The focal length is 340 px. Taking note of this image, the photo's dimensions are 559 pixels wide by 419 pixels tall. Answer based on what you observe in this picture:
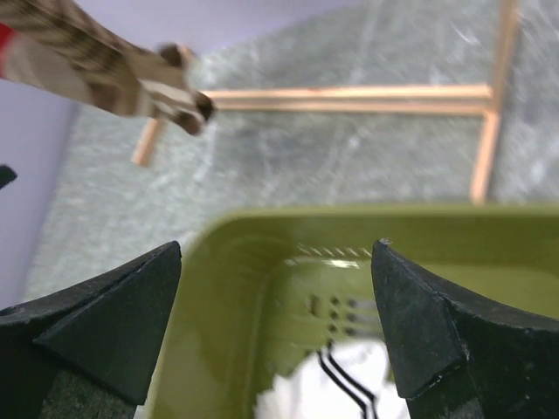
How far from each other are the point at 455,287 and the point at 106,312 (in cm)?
9.4

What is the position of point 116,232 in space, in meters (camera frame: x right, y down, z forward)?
(-0.331, 0.049, 0.666)

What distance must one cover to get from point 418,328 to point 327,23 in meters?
0.60

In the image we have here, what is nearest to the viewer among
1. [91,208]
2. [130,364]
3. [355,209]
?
[130,364]

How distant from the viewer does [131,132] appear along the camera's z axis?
0.75m

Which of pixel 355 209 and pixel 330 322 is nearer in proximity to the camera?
pixel 355 209

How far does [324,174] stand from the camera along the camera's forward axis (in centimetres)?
49.6

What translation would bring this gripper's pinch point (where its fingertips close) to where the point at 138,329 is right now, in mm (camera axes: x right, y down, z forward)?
(-41, 20, -42)

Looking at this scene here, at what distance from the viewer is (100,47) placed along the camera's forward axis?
1.187ft

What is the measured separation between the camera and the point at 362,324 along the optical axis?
1.280 feet

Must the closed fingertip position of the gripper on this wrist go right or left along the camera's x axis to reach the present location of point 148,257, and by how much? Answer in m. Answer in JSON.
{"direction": "left", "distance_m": 0.044}

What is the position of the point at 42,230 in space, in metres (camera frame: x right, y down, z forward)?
(-0.575, 0.053, 0.801)

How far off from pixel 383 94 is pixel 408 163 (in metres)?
0.10

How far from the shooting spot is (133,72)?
40.3cm

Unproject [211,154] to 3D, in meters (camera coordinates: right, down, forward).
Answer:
(-0.132, -0.094, 0.611)

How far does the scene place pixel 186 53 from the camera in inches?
28.81

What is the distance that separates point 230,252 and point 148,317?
0.891 ft

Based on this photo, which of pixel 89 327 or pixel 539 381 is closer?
pixel 539 381

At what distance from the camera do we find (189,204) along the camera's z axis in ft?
1.97

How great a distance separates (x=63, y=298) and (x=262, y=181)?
0.46 meters

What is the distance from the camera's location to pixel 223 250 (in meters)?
0.38

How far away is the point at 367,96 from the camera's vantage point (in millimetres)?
453

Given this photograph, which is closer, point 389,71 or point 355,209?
point 355,209

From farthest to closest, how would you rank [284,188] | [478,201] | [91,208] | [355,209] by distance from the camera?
1. [91,208]
2. [284,188]
3. [478,201]
4. [355,209]

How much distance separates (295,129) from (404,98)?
0.17 metres

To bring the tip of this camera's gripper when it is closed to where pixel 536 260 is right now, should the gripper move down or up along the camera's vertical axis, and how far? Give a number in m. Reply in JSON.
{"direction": "down", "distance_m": 0.029}

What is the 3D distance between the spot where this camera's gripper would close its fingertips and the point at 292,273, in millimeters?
307
